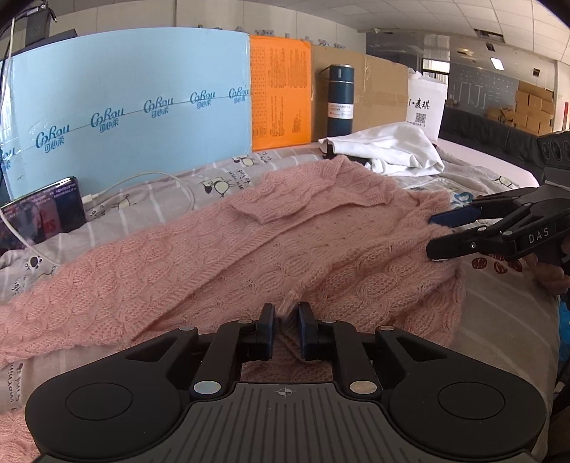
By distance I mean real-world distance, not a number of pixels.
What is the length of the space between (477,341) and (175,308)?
0.206 metres

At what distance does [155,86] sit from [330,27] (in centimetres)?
587.9

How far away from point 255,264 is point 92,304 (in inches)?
5.33

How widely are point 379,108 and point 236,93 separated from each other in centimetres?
50.2

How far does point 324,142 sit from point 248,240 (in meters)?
0.361

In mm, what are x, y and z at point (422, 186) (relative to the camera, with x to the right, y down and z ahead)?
(228, -99, 400)

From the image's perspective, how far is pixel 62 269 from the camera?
16.6cm

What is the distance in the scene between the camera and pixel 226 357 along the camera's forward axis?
0.238 ft

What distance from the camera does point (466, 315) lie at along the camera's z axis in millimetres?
162

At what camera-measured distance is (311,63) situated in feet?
1.824

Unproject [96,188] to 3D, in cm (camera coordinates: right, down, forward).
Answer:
(-27.2, -8.1, 30.5)

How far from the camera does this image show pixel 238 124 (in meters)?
0.482

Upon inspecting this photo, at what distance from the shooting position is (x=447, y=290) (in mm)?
168

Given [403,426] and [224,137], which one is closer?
[403,426]

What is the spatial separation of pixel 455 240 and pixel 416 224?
0.085 m

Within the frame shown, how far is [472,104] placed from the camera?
4700mm

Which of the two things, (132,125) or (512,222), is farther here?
(132,125)

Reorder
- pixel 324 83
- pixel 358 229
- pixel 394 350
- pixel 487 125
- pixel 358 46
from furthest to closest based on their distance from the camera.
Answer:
1. pixel 358 46
2. pixel 487 125
3. pixel 324 83
4. pixel 358 229
5. pixel 394 350

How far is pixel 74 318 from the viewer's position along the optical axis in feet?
0.475

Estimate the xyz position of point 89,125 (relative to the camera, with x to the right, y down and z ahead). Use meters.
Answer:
(-0.269, -0.164, 0.264)

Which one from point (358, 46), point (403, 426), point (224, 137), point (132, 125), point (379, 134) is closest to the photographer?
point (403, 426)

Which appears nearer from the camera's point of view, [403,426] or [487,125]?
[403,426]

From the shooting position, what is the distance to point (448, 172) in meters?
0.429
